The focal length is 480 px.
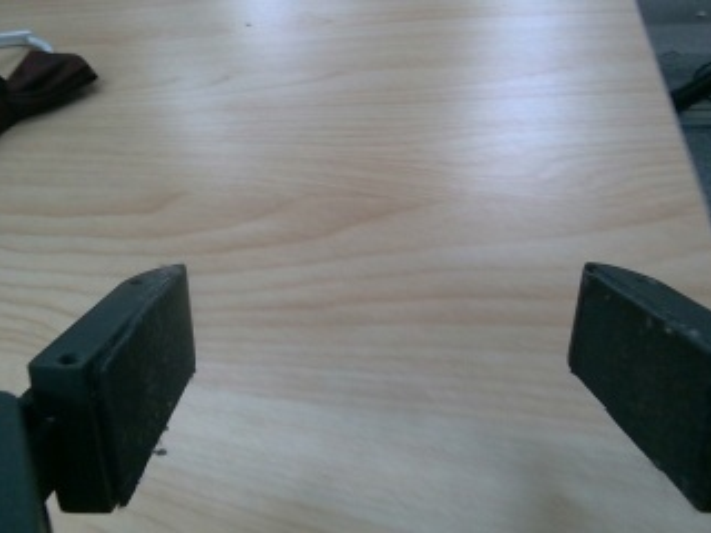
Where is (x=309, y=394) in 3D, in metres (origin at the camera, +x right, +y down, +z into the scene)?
(-0.014, 0.038, 0.142)

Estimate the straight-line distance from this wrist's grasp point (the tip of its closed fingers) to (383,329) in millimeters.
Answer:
43

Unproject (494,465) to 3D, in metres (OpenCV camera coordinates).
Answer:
(0.035, 0.051, 0.123)

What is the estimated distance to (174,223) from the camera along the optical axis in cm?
19.9

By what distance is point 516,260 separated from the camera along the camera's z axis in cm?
16.2

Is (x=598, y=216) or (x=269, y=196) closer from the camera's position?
(x=598, y=216)

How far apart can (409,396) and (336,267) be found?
55mm

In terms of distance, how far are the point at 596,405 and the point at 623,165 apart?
3.92 inches

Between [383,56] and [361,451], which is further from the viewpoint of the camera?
[383,56]

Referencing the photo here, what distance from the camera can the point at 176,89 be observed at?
10.61 inches

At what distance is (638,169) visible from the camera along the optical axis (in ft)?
0.59

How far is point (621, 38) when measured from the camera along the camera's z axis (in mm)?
237

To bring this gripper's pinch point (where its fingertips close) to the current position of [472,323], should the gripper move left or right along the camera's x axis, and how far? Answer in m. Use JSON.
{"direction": "right", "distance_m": 0.030}

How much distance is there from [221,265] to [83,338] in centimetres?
11.2

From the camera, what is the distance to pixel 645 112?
201mm

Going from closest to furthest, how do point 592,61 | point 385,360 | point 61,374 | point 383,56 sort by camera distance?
1. point 61,374
2. point 385,360
3. point 592,61
4. point 383,56

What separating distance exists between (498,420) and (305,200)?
11.1cm

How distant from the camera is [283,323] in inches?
6.28

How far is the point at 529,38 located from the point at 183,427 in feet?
0.80

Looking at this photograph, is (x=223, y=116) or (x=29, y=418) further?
(x=223, y=116)

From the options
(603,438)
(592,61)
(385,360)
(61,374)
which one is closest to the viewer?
(61,374)

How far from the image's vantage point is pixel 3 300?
185 mm

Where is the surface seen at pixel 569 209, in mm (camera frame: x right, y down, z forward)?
(76, -20, 173)

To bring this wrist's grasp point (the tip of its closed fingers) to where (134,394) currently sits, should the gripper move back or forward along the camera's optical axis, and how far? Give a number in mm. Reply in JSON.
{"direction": "back", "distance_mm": 39}

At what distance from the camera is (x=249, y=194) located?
0.20 m

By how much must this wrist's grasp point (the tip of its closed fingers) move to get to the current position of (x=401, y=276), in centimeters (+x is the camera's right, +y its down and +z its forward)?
(0.9, -0.3, 5.2)

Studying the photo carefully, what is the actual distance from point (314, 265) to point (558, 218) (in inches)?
3.46
